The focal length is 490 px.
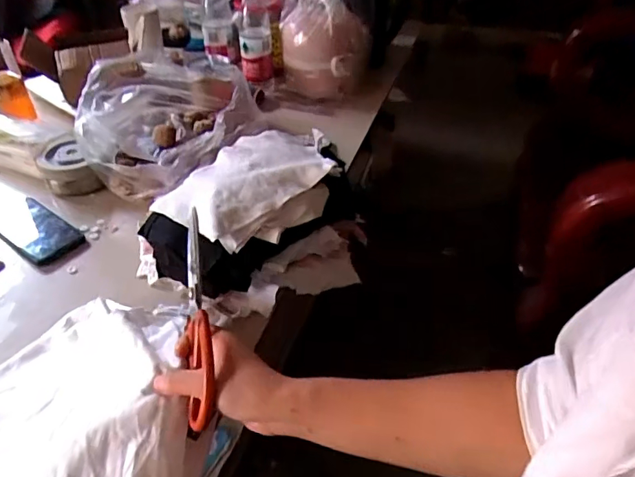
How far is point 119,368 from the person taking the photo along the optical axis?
446mm

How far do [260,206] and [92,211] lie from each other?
0.321 metres

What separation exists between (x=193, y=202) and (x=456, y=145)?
114.7 centimetres

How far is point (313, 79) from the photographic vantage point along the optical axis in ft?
3.100

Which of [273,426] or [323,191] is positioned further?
[323,191]

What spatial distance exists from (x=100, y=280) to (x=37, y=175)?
0.267 metres

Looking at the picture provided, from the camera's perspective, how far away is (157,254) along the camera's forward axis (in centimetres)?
58.0

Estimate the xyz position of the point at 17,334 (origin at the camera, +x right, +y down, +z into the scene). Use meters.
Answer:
(-0.344, 0.110, 0.553)

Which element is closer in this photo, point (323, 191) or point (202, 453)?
point (202, 453)

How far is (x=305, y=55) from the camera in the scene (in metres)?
0.889

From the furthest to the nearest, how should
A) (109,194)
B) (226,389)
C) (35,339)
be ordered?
1. (109,194)
2. (35,339)
3. (226,389)

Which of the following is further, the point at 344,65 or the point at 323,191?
the point at 344,65

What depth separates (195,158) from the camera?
2.349ft

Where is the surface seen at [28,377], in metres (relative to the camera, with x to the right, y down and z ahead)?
(-0.294, 0.142, 0.493)

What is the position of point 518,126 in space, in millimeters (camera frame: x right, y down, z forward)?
(703, -392, 1736)

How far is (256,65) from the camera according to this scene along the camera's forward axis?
921 mm

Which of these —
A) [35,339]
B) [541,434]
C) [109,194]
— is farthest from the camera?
[109,194]

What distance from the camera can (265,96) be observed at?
37.56 inches

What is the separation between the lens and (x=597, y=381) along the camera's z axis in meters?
0.286

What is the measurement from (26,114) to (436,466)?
2.903 ft

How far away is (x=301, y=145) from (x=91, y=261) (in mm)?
318

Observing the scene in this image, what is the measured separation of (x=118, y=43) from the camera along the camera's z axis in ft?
2.917

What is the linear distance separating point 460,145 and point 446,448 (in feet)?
4.288
